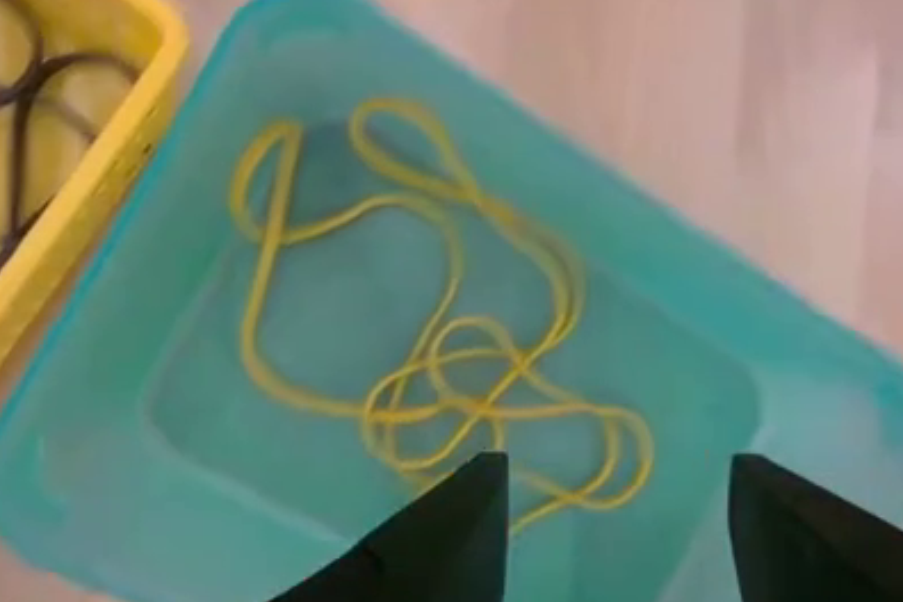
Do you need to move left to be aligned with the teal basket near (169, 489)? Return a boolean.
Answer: True
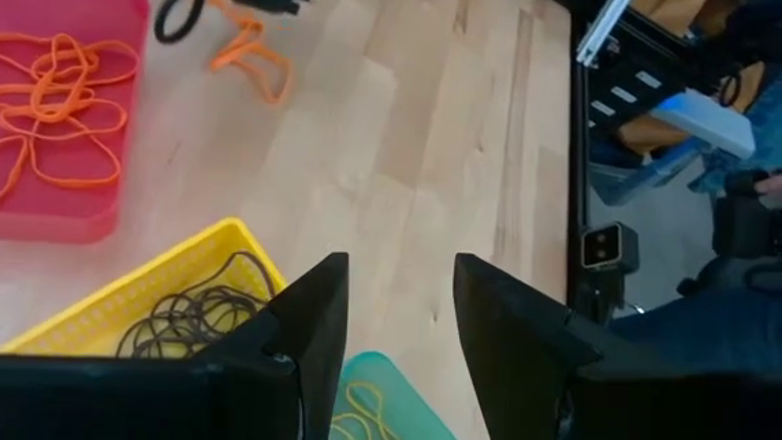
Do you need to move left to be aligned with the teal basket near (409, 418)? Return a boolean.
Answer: False
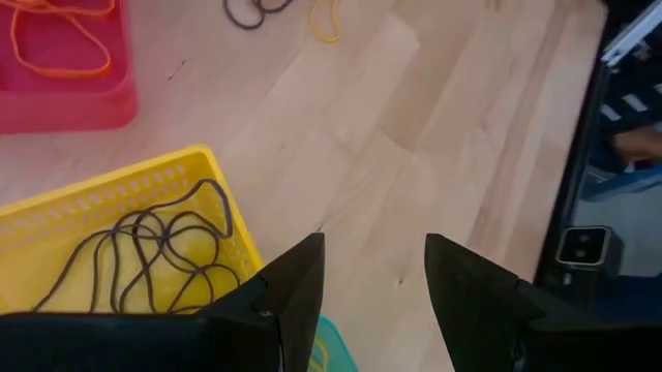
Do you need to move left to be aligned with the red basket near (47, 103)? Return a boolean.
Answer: True
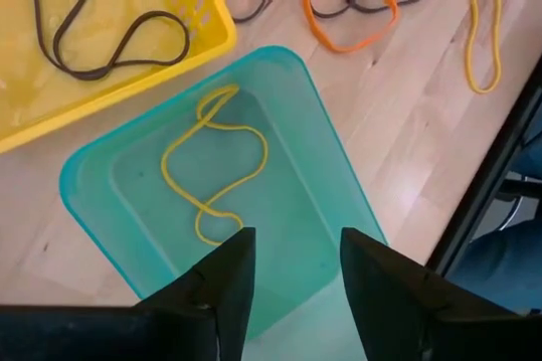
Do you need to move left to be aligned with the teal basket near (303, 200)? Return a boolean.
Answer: False
